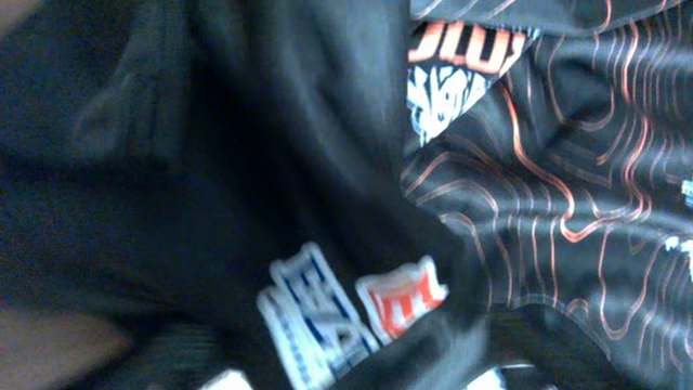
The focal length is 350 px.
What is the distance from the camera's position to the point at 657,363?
0.19 metres

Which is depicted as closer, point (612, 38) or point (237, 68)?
point (237, 68)

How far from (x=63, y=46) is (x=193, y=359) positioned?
80mm

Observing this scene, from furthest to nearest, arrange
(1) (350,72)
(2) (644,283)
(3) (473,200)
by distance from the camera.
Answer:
(2) (644,283) → (3) (473,200) → (1) (350,72)

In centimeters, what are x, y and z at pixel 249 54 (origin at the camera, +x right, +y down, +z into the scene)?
(-2.7, -3.9, 9.6)

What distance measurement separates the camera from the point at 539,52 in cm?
14.9

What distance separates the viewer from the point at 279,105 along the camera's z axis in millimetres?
98

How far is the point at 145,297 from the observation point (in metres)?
0.09

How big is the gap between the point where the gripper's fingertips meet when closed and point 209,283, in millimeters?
37

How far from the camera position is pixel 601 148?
6.63 inches

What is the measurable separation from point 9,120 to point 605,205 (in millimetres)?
221

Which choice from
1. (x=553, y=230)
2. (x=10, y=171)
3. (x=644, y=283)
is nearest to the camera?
(x=10, y=171)

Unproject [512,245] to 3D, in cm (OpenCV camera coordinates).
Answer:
(6.7, 2.0, 14.4)

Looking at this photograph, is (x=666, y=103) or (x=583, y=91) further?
(x=666, y=103)

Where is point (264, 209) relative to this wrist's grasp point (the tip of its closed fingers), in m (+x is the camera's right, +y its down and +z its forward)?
(-0.023, -0.030, 0.005)

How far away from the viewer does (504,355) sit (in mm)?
79

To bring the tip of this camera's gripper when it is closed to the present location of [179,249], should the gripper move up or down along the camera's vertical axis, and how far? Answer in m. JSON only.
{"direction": "up", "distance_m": 0.020}

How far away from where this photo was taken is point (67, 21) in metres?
0.08

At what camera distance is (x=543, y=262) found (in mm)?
151

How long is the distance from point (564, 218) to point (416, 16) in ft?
0.36

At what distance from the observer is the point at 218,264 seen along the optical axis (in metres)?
0.09

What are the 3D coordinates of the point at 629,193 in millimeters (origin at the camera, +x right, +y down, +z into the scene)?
(143, -1, 177)

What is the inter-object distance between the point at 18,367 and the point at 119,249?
0.03 m

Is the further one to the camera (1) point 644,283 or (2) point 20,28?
(1) point 644,283

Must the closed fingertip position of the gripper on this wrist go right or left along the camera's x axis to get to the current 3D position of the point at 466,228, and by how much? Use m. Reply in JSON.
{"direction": "right", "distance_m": 0.045}

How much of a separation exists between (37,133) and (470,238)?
13.3 centimetres

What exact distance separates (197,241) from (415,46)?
0.304 feet
